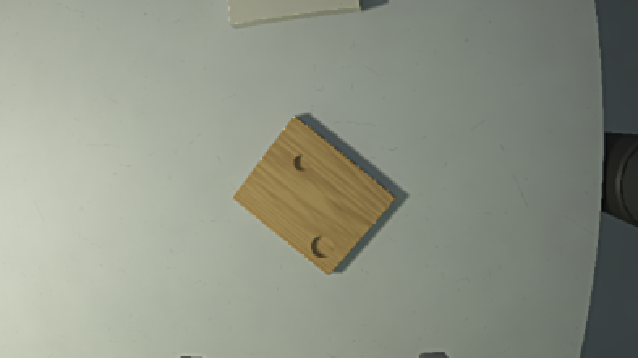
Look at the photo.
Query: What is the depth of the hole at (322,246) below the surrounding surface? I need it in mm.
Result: 4 mm.
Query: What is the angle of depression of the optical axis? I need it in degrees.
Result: 80 degrees.
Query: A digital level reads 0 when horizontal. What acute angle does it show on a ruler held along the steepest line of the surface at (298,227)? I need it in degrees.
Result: 0 degrees.
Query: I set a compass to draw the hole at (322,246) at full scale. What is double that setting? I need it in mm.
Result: 21 mm.
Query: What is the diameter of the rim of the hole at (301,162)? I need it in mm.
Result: 15 mm.
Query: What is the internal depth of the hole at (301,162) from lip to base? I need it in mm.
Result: 4 mm.
